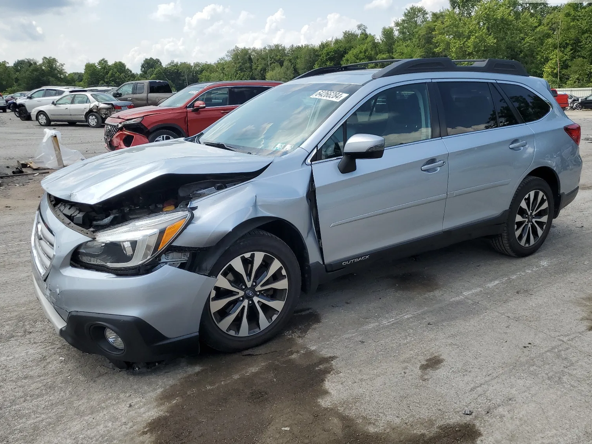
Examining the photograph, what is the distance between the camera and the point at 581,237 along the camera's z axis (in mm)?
5842

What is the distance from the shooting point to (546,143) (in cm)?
504

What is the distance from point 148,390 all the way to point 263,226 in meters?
1.23

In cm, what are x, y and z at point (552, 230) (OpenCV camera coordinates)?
(304, 9, 613)

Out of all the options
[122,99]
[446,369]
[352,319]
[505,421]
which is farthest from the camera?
[122,99]

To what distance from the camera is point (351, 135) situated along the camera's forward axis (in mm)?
3837

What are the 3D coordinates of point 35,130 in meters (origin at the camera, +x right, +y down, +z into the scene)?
(-11.27, -3.97, 22.47)

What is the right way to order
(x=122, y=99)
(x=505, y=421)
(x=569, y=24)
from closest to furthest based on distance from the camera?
(x=505, y=421) → (x=122, y=99) → (x=569, y=24)

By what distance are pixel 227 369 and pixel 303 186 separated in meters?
1.30

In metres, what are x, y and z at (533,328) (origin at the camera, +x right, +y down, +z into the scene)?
(1.71, 0.77, 3.75)

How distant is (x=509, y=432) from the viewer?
266 centimetres

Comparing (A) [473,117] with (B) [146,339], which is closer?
(B) [146,339]

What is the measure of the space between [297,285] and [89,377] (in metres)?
1.43

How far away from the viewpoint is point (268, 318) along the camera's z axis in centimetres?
349

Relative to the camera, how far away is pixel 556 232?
6.04 metres

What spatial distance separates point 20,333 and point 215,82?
10.5m

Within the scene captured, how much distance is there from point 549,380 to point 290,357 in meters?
1.58

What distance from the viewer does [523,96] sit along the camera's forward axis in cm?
507

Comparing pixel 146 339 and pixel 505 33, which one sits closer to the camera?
pixel 146 339

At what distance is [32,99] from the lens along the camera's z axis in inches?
1107

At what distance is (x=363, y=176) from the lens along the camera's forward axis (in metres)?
3.79

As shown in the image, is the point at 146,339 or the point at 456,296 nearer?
the point at 146,339

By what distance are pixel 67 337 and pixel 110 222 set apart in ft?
2.37
